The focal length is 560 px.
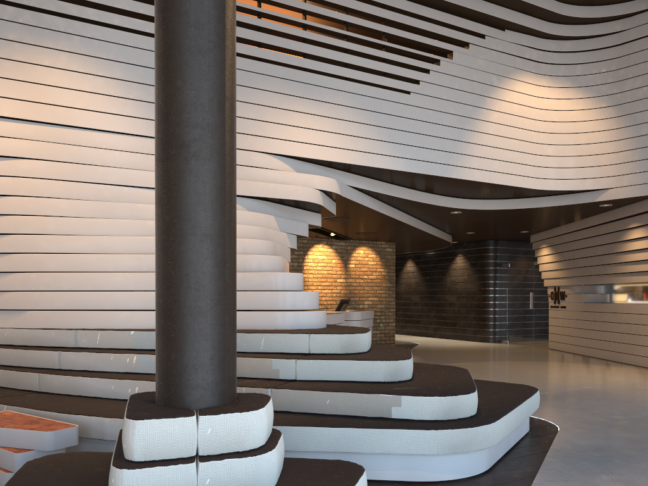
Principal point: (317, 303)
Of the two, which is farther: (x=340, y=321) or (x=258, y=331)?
(x=340, y=321)

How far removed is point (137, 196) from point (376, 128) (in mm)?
3224

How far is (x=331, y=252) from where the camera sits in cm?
1273

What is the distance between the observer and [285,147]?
6599mm

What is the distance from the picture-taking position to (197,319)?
2.47 meters

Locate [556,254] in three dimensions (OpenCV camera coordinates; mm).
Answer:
(5268, -1086, 12297)

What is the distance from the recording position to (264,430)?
2.48 metres

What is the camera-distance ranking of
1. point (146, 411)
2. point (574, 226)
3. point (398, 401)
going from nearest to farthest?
point (146, 411)
point (398, 401)
point (574, 226)

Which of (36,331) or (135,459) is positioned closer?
(135,459)

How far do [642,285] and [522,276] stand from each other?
13.5ft

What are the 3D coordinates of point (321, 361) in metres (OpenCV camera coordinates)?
(0.03, 0.45, 4.26)

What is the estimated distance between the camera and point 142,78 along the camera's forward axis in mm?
5792

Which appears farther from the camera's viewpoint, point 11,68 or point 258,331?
point 11,68

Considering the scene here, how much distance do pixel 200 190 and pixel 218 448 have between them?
1.12 meters

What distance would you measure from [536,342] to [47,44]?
11977 mm

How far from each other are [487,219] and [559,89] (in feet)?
8.88

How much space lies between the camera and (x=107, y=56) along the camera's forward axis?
18.5 ft

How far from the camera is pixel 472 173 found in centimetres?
804

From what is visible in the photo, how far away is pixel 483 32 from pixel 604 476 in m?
6.77

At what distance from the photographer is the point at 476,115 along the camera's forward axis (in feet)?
26.5

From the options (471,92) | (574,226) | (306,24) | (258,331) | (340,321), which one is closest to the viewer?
(258,331)

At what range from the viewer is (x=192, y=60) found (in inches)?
96.6

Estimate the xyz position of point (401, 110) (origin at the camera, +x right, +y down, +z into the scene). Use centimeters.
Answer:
(112, -256, 742)
